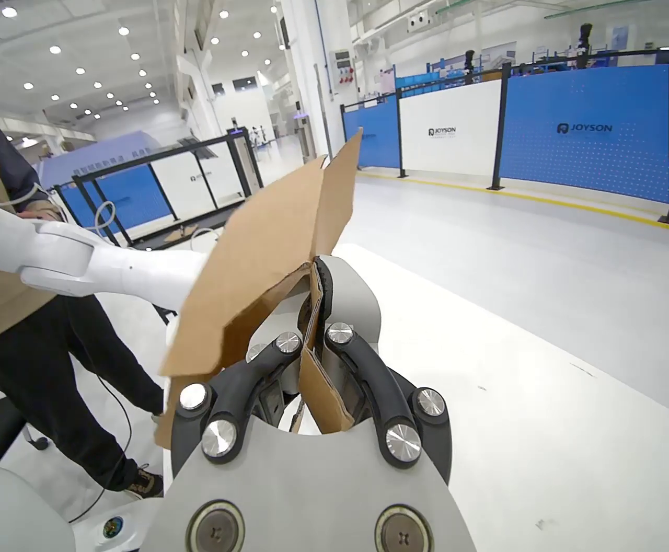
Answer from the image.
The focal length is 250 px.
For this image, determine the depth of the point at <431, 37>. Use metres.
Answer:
4.360 metres
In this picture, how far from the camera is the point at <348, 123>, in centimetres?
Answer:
415.5 centimetres
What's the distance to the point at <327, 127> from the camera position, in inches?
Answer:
160.5 inches
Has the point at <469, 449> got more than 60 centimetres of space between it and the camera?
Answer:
No
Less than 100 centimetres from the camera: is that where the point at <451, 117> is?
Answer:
No
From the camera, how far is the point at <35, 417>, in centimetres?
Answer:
63.7 centimetres
